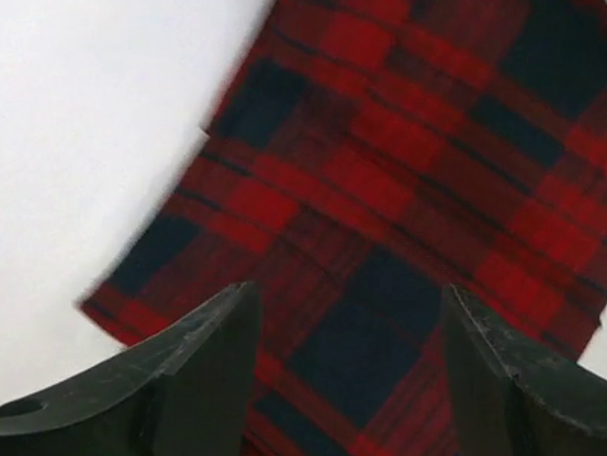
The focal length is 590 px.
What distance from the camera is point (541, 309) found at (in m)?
0.251

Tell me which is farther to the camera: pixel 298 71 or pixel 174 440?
pixel 298 71

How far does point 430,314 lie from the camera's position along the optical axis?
0.246 m

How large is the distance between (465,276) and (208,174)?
12.3cm

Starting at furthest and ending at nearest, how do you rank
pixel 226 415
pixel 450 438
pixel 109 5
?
pixel 109 5
pixel 450 438
pixel 226 415

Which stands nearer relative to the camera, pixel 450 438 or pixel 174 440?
pixel 174 440

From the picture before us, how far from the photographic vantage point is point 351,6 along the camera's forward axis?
0.255 meters

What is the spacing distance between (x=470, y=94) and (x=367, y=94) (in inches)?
1.77

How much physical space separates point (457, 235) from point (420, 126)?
50mm

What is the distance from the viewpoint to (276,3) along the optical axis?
0.276m

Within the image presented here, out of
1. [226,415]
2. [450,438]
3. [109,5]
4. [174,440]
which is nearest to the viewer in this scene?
[174,440]

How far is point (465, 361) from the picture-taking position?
0.118 m

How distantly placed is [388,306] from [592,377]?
0.167 m

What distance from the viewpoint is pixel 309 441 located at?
0.246 m

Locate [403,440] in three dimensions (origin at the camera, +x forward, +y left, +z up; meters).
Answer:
(0.241, -0.041, -0.088)

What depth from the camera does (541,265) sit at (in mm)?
252

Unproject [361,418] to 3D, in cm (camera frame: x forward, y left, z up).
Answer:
(24.4, -2.4, -7.9)

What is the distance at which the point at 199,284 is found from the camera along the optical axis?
0.860 ft

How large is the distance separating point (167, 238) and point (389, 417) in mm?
124

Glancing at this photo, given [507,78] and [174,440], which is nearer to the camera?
[174,440]

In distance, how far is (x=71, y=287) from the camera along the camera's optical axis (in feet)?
0.985

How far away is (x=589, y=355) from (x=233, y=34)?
0.236 meters

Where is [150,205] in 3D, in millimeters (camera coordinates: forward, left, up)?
(295, 73, 11)
